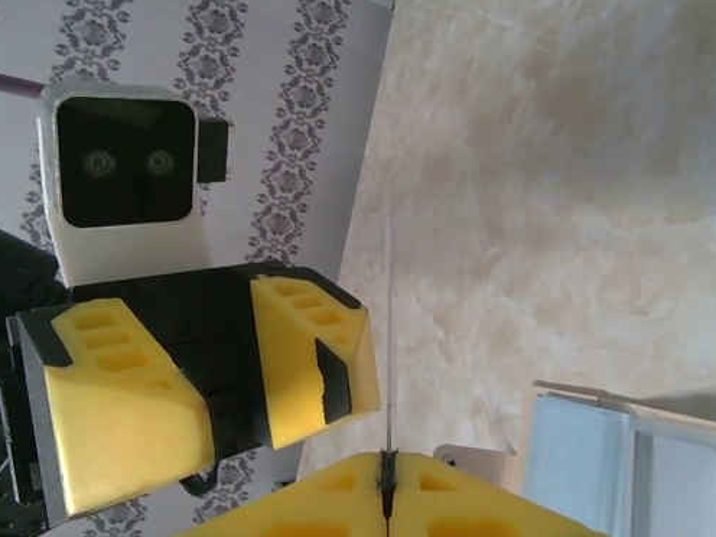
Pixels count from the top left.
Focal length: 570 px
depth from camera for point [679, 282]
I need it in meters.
About 0.242 meters
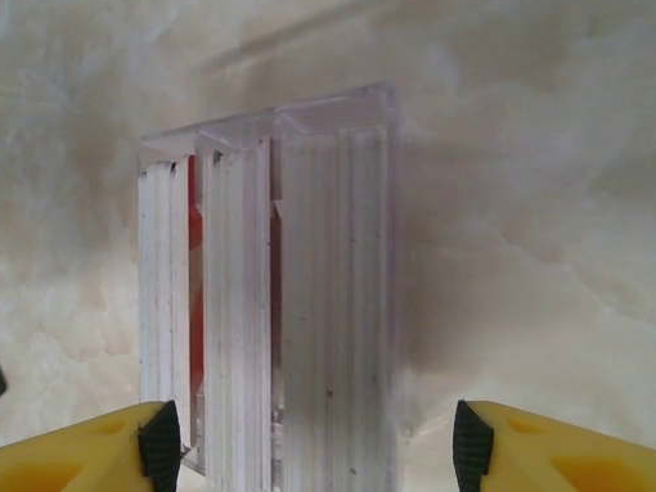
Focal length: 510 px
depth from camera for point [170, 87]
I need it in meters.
About 0.220 meters
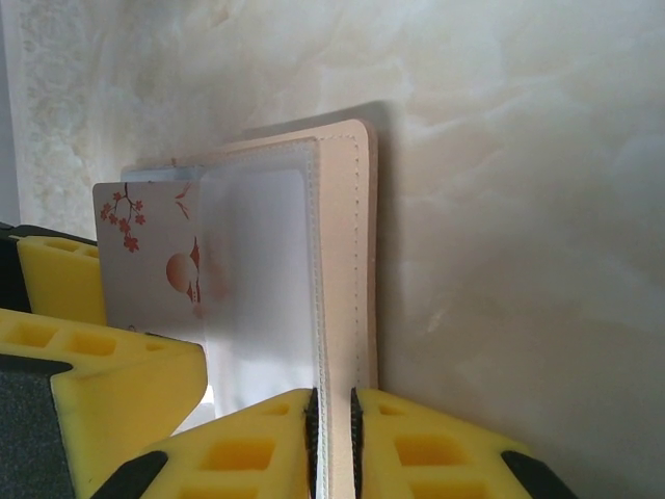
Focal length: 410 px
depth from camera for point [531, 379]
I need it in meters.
About 0.072 meters
